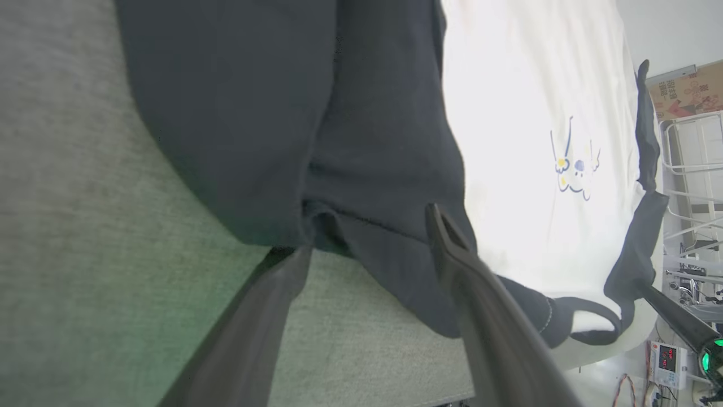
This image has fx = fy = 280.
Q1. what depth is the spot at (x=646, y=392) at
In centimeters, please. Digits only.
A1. 154.6

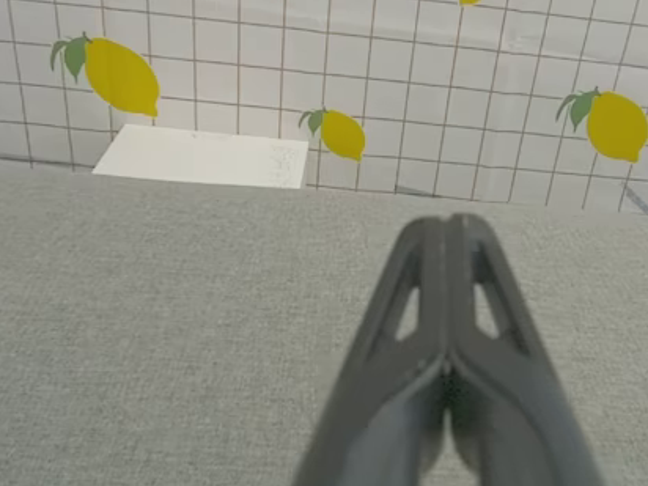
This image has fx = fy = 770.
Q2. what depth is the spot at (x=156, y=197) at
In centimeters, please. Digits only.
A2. 40.0

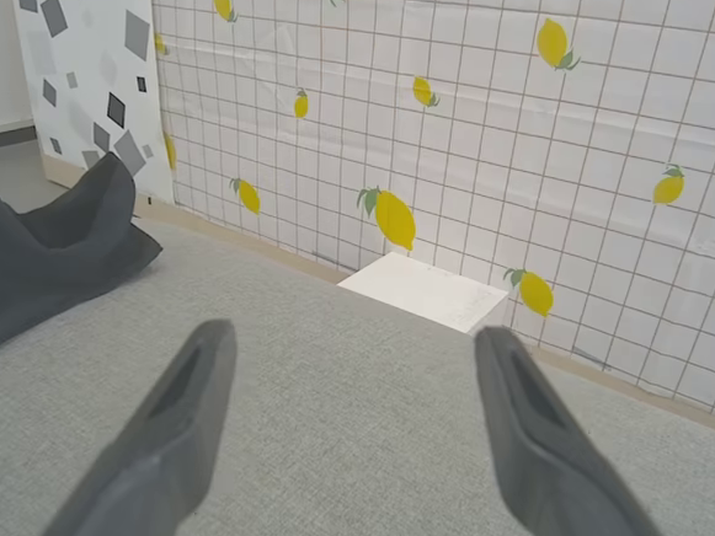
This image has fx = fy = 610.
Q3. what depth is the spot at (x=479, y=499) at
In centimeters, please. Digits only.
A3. 27.6

